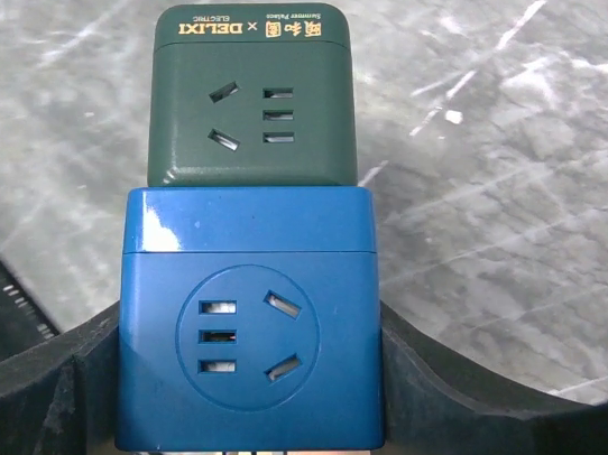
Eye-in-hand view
Find the real distance, not the image one, between the blue power strip seen at (250,333) and the socket seen at (250,94). Tell me briefly.
6.2 centimeters

ok so the socket seen at (250,94) and the blue power strip seen at (250,333), which one is further away from the camera in this shot
Answer in a sentence.
It's the socket.

the blue power strip seen at (250,333), width
Tell me briefly.
5.7 centimeters or so.

